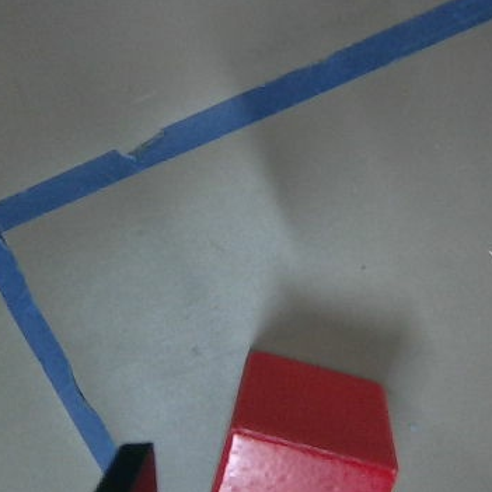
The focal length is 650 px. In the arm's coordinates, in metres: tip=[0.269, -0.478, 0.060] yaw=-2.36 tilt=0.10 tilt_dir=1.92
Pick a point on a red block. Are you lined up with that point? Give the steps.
Red block: at (309, 467)
Where the gripper would land: (344, 344)
Gap right in the image: about -0.011 m
Gap up in the image: about -0.018 m
Image right, in the arm's axes = (cos(yaw), sin(yaw)) = (cos(-2.36), sin(-2.36)) = (-0.710, -0.704)
Image up, in the arm's axes = (-sin(yaw), cos(yaw)) = (0.704, -0.710)
Move = gap right * image right + gap up * image up = -0.011 * (-0.710, -0.704) + (-0.018) * (0.704, -0.710) = (-0.005, 0.021) m
Target = tip + move = (0.269, -0.478) + (-0.005, 0.021) = (0.264, -0.457) m
Length of the move = sqrt((-0.005)^2 + 0.021^2) = 0.022 m
Lined up (within 0.02 m)? 0.022 >= 0.02, so no
